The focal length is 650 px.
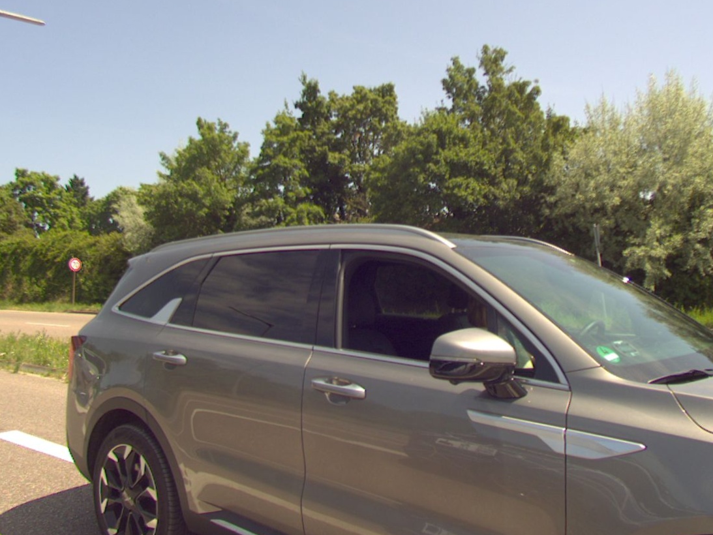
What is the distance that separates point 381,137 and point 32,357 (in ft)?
70.1

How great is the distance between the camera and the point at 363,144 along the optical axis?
30793mm

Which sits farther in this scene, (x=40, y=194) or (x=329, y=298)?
(x=40, y=194)

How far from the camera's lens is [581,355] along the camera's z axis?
3496 millimetres

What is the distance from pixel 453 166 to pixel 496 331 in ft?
66.1

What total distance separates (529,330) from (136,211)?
30567mm

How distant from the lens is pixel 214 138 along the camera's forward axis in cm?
2908

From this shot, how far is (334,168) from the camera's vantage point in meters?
29.7

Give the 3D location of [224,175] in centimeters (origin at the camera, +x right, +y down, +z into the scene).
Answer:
(-651, -438, 3204)

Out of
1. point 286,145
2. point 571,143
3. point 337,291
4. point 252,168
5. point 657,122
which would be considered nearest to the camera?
point 337,291

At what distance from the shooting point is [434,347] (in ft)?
13.4

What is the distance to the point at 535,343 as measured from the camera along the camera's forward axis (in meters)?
3.34

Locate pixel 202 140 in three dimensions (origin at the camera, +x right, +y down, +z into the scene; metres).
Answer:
(-6.98, -5.60, 29.40)

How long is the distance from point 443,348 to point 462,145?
19.9 meters

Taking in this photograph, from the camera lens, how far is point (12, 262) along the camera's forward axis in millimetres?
42975

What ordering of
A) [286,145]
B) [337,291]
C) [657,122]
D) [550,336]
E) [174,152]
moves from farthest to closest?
1. [174,152]
2. [286,145]
3. [657,122]
4. [550,336]
5. [337,291]

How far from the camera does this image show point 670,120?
20.7 metres

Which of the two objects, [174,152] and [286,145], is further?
[174,152]

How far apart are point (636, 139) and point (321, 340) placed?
64.8 feet

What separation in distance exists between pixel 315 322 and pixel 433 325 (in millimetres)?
748

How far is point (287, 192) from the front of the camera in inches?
1163

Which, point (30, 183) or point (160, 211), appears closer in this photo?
point (160, 211)

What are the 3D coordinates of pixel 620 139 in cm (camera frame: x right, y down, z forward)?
(915, -433, 2276)
